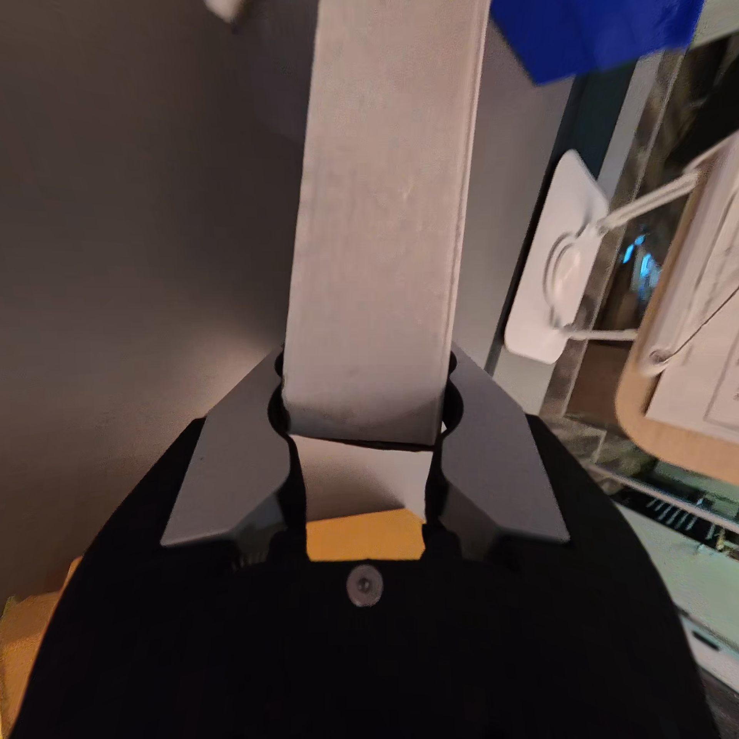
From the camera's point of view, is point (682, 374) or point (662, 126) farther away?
point (662, 126)

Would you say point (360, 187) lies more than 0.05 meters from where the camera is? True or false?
true

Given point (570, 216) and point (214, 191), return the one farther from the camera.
point (570, 216)

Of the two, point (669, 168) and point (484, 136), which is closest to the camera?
point (484, 136)

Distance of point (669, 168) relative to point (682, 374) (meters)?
3.586 meters

